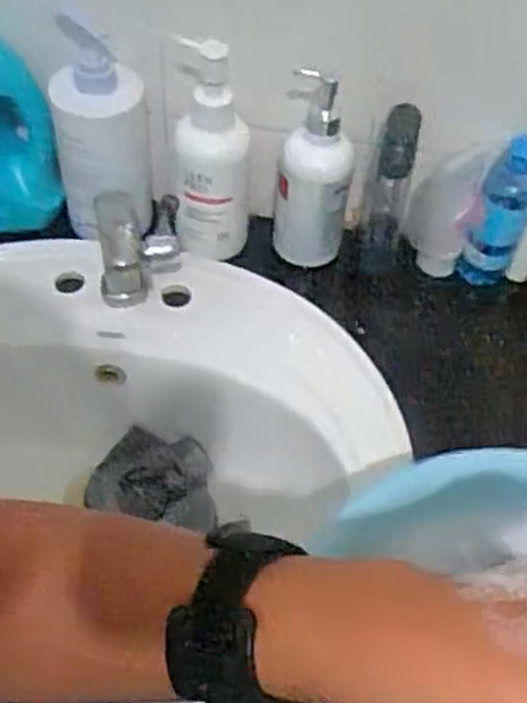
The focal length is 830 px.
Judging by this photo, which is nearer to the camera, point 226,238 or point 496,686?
point 496,686

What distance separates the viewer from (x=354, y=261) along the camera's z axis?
0.860 m

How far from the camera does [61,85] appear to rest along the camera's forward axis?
723 mm

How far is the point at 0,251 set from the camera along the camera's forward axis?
0.799 m

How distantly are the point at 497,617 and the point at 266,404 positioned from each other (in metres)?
0.513

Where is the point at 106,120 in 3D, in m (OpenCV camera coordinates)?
(-0.136, -0.201, 0.725)

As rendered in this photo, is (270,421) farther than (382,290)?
No

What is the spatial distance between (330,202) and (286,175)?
0.165ft

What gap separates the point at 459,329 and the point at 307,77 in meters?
0.340

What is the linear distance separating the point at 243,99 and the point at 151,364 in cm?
26.3

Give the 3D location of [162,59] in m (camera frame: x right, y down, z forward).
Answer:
(-0.090, -0.261, 0.743)

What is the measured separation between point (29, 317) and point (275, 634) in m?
0.559

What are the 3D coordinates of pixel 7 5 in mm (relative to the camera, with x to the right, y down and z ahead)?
(-234, -316, 767)

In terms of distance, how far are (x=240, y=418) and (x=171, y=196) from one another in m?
0.216

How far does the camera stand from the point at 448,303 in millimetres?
888

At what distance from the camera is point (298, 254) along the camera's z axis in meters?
0.830

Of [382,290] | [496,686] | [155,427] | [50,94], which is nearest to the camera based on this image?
[496,686]

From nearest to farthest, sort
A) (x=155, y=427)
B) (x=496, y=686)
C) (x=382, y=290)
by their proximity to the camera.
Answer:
1. (x=496, y=686)
2. (x=155, y=427)
3. (x=382, y=290)

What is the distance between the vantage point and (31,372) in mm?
777

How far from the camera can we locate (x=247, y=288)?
0.813 metres

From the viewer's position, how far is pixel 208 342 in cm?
78.0

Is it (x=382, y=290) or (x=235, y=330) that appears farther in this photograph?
(x=382, y=290)

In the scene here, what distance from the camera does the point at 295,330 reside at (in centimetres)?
79.2
